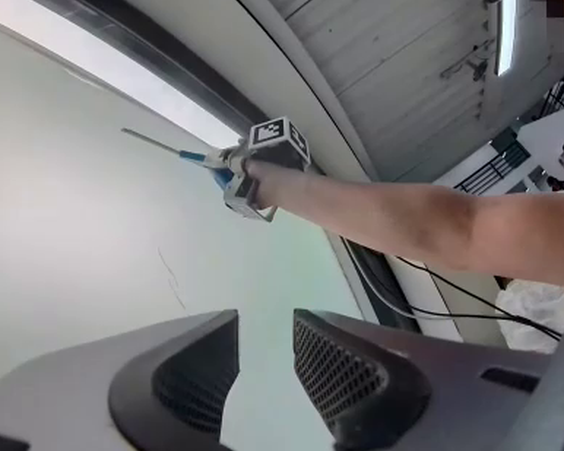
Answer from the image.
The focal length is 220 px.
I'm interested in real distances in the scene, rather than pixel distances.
Query: Measure the point at (268, 156) to the point at (190, 50), straight line. Roughly is fine.
Result: 852mm.
Query: Tell me how far into the scene the point at (319, 16) sits, measured from the camera. Roughly is fine.
Result: 974mm.
Query: Which one is more distant from the lens: the point at (268, 156) or the point at (190, 50)?
Result: The point at (190, 50).
Query: How far back from the lens is the point at (401, 108)? Roughly is fine.
Result: 1809mm.
